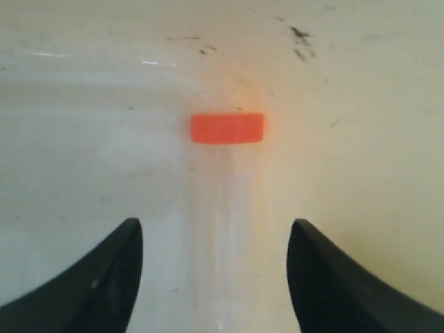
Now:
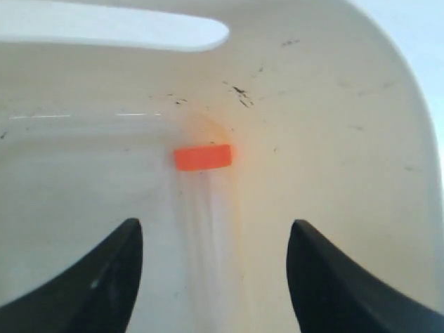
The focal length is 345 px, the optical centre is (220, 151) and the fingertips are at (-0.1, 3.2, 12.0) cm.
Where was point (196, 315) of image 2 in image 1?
[194, 315]
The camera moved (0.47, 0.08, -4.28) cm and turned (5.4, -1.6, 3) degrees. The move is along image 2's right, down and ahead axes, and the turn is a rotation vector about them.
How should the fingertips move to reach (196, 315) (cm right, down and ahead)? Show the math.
In image 1: (194, 315)
Lens distortion: small
With the camera's turn undone = (194, 315) rotated by (-5.4, 1.6, -3) degrees = (213, 358)
Disparity in y = 358 − 315 = 43 px
Pixels from centre = 358 − 151 = 207 px
Depth = (focal length × move down − pixels from centre × move ahead) ÷ disparity = (345 × 0.08 − 207 × (-4.28)) ÷ 43 = (27.6 − (-885.96)) ÷ 43 = 913.56 ÷ 43 = 21.2 cm
Right of the camera = (x − centre x) × depth ÷ focal length = (196 − 220) × 21.2 ÷ 345 = -1.5 cm
Down from the camera = (y − centre y) × depth ÷ focal length = (315 − 151) × 21.2 ÷ 345 = 10.1 cm
Offset = (right, down, depth) − fingertips = (-1.5, 10.1, 21.2) − (-0.1, 3.2, 12.0) = (-1.4, 6.9, 9.2) cm
If I closed now, would that point be between the fingertips? no
